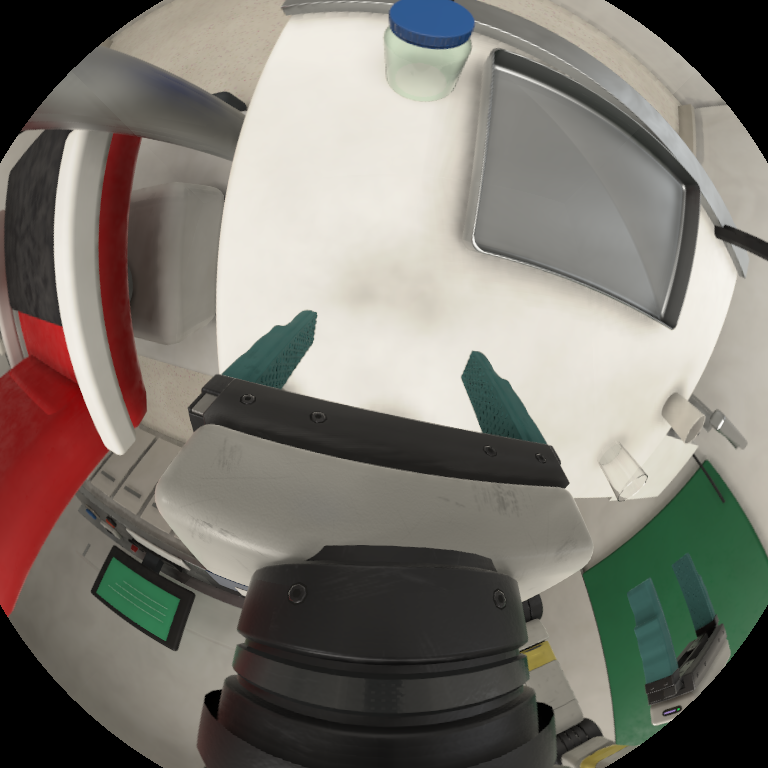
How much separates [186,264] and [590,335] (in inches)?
45.21

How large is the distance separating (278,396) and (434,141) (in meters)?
0.249

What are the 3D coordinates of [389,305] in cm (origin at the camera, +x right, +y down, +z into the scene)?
(0.5, -7.6, 25.0)

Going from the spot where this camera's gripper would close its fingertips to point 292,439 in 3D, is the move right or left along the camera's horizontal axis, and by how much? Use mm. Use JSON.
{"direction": "left", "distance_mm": 28}

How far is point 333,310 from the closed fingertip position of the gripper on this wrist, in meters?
0.101

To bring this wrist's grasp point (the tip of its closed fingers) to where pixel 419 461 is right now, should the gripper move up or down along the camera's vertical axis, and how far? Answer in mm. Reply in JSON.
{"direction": "down", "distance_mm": 46}

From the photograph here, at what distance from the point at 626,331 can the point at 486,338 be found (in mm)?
210

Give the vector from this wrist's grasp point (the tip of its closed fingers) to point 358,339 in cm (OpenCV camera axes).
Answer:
(-3.2, -1.9, 8.5)

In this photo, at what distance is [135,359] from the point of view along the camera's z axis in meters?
0.487

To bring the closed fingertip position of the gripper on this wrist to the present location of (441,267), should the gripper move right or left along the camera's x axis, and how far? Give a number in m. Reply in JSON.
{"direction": "right", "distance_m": 0.047}

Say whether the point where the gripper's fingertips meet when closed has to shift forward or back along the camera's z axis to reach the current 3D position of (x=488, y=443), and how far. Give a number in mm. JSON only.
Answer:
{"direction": "back", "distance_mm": 107}

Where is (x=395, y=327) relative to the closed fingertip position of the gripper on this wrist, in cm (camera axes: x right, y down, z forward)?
(0.5, -2.9, 7.7)

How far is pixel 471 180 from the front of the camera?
177mm

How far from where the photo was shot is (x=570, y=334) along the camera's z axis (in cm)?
25.2

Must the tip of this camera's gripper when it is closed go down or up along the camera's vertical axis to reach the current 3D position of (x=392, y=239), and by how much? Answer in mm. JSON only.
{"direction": "up", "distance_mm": 104}

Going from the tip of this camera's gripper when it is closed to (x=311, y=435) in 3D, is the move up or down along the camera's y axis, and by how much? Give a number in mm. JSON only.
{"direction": "down", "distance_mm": 39}

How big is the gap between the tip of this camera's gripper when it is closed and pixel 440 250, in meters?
0.112

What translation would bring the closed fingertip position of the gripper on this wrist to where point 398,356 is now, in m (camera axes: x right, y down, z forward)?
(0.009, -0.002, 0.093)

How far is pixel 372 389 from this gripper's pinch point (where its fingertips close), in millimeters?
121

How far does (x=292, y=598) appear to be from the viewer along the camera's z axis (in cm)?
2.9
